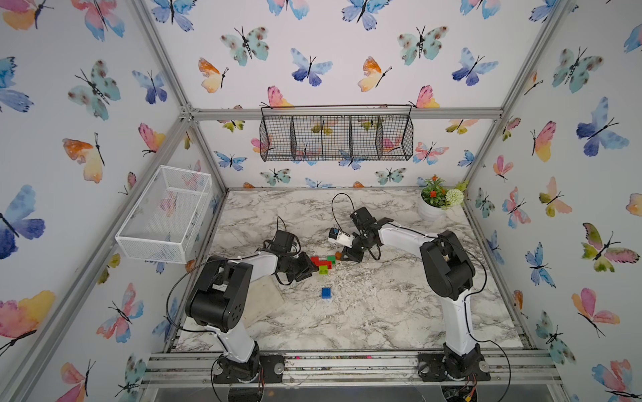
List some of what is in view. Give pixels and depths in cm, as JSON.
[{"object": "blue lego brick", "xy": [326, 292], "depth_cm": 89.5}, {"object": "white mesh basket", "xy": [169, 214], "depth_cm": 88.5}, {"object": "aluminium front rail", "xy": [159, 370], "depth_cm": 76.4}, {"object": "black wire basket", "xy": [303, 132], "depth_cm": 99.2}, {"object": "potted flower plant", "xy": [434, 200], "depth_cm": 100.7}]
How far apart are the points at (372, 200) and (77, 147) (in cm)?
99.5
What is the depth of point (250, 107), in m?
0.953
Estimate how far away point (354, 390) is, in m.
0.724
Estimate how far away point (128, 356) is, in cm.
69.8
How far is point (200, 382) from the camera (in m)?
0.732
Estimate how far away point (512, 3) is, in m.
0.723
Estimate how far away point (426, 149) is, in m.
1.112
